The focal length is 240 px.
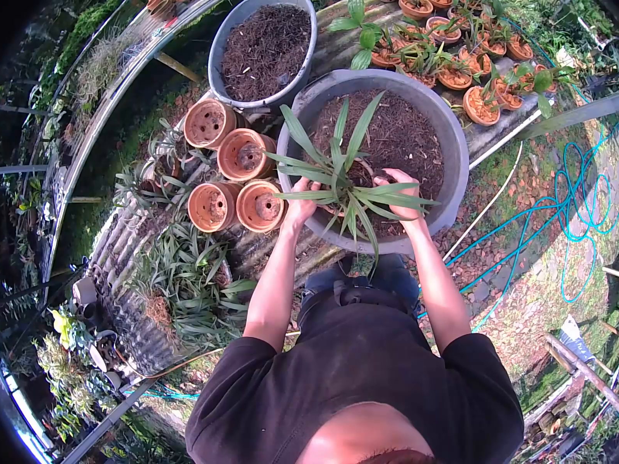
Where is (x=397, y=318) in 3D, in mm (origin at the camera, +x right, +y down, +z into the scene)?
(154, 154, 380)

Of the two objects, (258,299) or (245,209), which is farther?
(245,209)

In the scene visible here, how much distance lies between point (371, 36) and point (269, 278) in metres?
0.667

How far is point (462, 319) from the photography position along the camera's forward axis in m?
0.358

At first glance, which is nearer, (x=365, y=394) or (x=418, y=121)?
(x=365, y=394)

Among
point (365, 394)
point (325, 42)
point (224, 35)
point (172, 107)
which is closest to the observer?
point (365, 394)

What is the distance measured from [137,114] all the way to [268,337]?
82.30 inches

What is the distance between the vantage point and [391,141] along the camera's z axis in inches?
24.55

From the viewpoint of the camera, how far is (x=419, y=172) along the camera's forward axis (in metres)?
0.628

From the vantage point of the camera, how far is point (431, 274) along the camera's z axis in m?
0.414

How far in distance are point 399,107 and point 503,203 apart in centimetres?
111.9

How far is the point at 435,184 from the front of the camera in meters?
0.629

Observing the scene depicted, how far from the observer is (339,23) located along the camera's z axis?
53.9 centimetres

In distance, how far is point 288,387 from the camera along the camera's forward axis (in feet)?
0.743

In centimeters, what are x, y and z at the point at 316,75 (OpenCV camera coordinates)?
(1.6, -60.0, 77.2)

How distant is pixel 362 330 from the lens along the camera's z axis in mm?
343

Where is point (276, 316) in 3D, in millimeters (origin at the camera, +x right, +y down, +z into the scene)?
(-66, 161, 435)

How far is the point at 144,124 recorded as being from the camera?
1.443m

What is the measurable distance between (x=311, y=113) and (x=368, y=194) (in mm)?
367

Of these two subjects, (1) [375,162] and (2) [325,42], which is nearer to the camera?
(1) [375,162]

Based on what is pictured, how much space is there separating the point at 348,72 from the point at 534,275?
181.0 cm

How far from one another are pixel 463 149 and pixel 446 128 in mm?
82

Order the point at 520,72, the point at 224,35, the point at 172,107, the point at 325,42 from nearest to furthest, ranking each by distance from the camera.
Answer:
the point at 520,72, the point at 224,35, the point at 325,42, the point at 172,107
